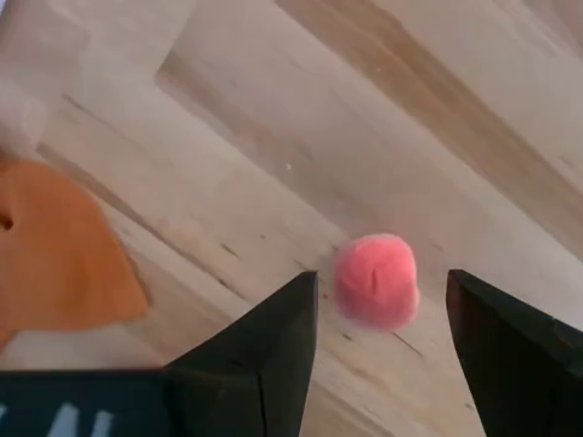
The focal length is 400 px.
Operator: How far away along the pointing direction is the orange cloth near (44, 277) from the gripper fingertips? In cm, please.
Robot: 2.2 cm.
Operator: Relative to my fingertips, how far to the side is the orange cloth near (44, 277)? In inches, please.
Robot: 4.5 in to the left.
